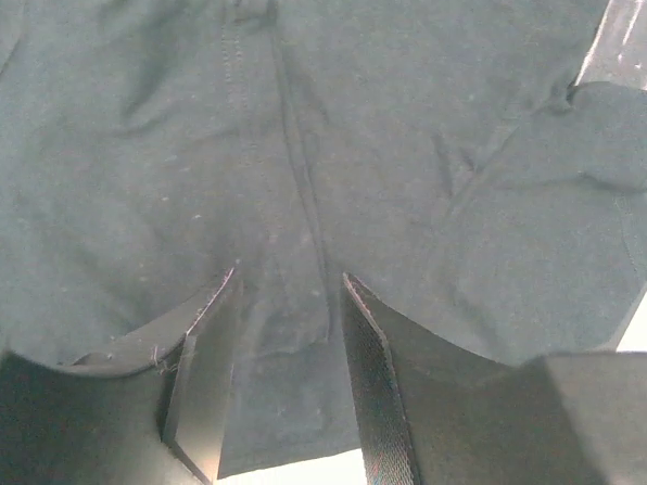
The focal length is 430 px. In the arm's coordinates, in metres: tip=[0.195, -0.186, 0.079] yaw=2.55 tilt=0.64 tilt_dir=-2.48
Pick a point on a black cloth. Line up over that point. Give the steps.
Black cloth: pixel (165, 126)
Spot straight below the gripper: (258, 229)
Gap right in the image: about -0.042 m
Gap up in the image: about 0.049 m
Image right, in the arm's axes = (cos(yaw), sin(yaw)) = (cos(2.55), sin(2.55)) = (-0.830, 0.558)
Image up, in the arm's axes = (-sin(yaw), cos(yaw)) = (-0.558, -0.830)
Move = gap right * image right + gap up * image up = -0.042 * (-0.830, 0.558) + 0.049 * (-0.558, -0.830) = (0.008, -0.064) m
Goal = tip + move = (0.195, -0.186) + (0.008, -0.064) = (0.203, -0.250) m
Distance to move = sqrt(0.008^2 + (-0.064)^2) = 0.064 m
Lined up to begin with (within 0.02 m)? 0.064 >= 0.02, so no
